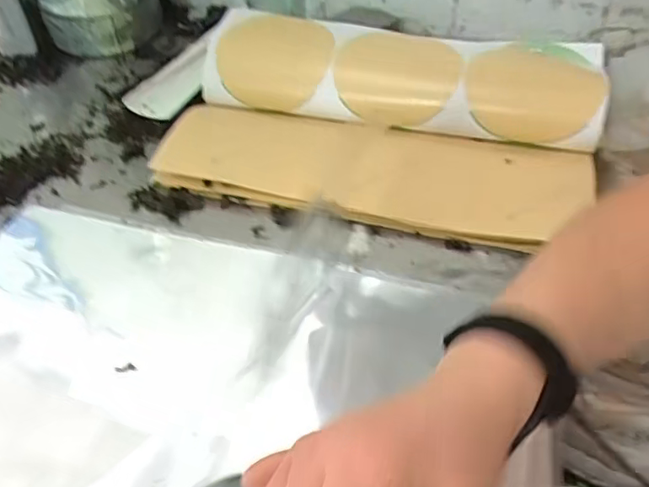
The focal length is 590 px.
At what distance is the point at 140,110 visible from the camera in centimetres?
79.4

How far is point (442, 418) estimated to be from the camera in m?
0.26

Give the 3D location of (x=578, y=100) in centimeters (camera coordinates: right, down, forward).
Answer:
(30.6, -17.2, 71.3)

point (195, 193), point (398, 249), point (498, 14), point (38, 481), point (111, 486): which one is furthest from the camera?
point (498, 14)

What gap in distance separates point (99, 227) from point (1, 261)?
102 mm

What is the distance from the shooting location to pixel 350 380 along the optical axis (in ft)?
1.69

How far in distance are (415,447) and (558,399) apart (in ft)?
0.35

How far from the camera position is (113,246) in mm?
634

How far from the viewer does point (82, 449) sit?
18.45 inches

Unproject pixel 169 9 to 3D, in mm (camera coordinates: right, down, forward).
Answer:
(-266, -402, 1017)

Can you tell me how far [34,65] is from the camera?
877 mm

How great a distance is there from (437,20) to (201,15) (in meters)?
0.39

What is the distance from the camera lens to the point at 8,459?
18.50 inches

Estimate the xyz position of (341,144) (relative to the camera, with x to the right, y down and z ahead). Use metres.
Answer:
(0.021, -0.118, 0.708)

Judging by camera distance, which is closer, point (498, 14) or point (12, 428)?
point (12, 428)

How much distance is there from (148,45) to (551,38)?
594 millimetres

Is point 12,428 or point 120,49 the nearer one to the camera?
point 12,428

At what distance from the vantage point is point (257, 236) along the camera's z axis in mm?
632

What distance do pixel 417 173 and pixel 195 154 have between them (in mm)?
258

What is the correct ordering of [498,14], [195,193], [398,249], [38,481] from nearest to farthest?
[38,481], [398,249], [195,193], [498,14]

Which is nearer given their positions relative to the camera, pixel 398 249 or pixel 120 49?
pixel 398 249

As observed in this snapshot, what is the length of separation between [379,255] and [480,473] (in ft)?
1.20

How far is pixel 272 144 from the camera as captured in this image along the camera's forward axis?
0.72 meters
